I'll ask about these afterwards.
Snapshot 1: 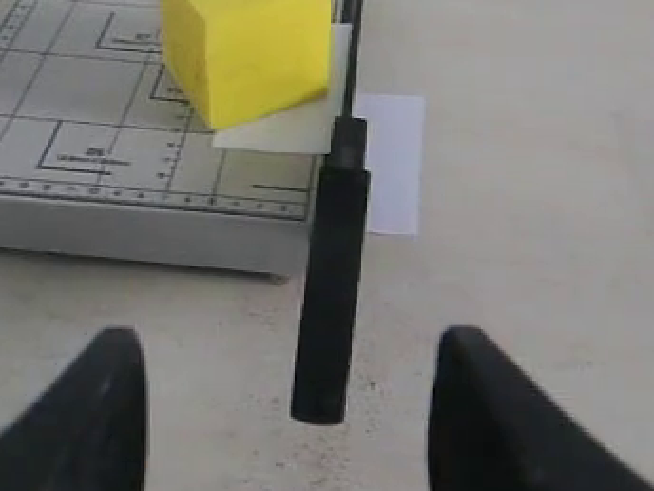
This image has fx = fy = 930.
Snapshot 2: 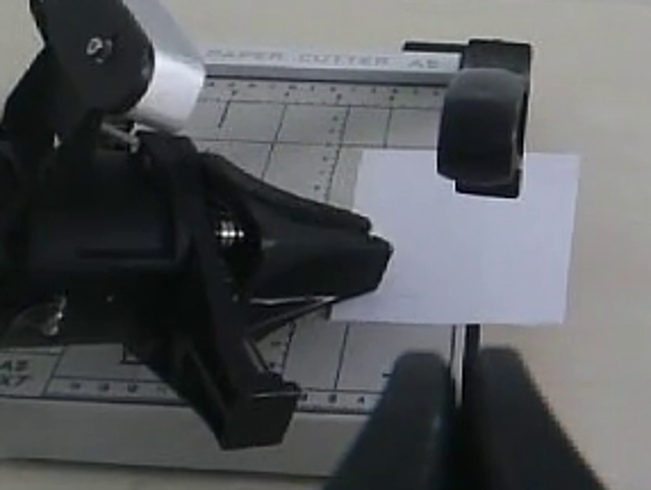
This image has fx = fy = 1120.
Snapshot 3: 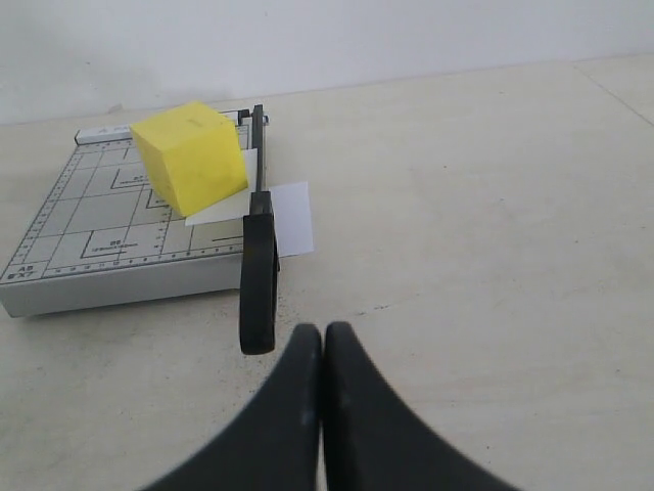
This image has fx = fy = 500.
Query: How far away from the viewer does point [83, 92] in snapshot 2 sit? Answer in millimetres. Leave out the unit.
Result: 317
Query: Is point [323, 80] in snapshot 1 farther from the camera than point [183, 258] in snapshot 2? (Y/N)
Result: Y
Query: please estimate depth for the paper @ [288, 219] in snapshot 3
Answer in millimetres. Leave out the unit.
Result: 446
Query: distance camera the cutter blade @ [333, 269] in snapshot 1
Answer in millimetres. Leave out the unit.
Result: 328
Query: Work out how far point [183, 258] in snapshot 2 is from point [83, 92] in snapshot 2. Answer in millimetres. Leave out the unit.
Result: 56
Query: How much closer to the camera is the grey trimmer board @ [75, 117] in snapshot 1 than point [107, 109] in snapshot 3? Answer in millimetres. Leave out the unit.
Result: 237
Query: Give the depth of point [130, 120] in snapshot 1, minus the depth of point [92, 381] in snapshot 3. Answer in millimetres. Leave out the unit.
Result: 97
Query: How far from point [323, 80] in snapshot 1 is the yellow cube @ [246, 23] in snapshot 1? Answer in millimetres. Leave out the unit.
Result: 59
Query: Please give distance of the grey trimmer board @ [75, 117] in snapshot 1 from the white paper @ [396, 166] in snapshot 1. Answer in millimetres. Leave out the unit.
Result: 157
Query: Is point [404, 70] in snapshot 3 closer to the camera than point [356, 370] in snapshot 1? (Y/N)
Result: N
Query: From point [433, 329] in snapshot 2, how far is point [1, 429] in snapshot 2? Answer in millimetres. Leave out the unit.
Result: 157
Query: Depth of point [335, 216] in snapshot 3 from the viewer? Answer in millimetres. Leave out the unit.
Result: 444
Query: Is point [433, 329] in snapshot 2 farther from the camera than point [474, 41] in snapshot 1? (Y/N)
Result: N
